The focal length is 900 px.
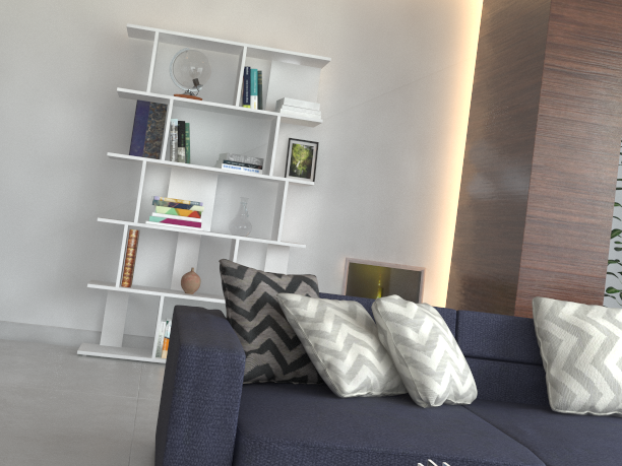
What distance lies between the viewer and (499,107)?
490 centimetres

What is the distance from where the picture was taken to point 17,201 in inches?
201

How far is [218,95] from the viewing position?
526 centimetres

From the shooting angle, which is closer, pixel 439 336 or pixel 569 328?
pixel 439 336

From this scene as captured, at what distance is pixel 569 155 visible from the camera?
440cm

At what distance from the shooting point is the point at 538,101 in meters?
4.38

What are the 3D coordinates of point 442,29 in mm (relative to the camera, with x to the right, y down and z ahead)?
(816, -1260, 5482)

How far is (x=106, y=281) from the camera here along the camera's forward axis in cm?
516

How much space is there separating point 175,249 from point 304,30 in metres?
1.51

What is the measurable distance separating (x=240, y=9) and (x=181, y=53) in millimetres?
531

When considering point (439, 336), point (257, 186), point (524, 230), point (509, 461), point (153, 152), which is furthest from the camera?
point (257, 186)

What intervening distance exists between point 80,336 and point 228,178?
1228 mm

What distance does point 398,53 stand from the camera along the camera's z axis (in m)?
5.44

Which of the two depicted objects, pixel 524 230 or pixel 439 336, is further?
pixel 524 230

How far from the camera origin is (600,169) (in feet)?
14.5

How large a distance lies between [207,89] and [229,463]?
130 inches

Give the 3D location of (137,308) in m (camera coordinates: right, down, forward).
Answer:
(-1.00, 0.43, 5.22)

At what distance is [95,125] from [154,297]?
3.46 feet

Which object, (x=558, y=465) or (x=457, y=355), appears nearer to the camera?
(x=558, y=465)

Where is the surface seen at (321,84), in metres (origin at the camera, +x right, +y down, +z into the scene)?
(0.06, -0.90, 5.37)

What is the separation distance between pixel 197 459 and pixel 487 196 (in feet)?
9.88

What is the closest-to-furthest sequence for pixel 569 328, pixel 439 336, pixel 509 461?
pixel 509 461 < pixel 439 336 < pixel 569 328

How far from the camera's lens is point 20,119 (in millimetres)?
5088
